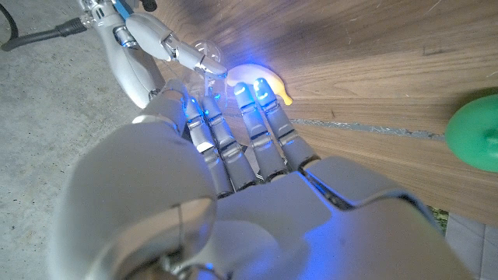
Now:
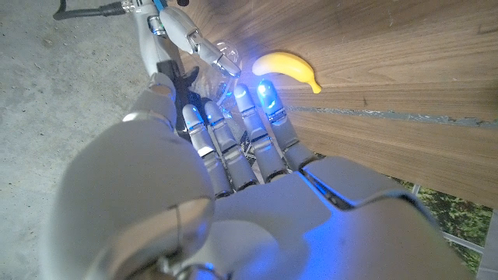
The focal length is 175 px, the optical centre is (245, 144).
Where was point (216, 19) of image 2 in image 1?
[187, 28]
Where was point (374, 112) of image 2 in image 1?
[342, 124]
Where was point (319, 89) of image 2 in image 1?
[290, 101]
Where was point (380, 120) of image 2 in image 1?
[347, 131]
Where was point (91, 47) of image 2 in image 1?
[51, 51]
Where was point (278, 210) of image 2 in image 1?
moved
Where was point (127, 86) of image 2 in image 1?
[94, 94]
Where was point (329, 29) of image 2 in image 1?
[295, 44]
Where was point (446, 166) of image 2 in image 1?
[407, 174]
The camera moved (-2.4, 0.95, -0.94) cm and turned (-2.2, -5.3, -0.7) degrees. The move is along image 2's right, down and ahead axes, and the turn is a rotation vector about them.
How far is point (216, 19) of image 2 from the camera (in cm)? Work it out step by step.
Match in image 1: (187, 28)
Lens distortion: small, but non-square pixels can throw off triangulation
Depth ≈ 39.1 cm
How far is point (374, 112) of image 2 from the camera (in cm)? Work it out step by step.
Match in image 1: (342, 124)
Lens distortion: small
Corrected for the turn = (342, 124) rotated by (2.2, 5.3, 0.7) degrees = (365, 117)
Parallax in x = 365 - 374 = -9 px, too small to triangulate
Depth ≈ 33.6 cm
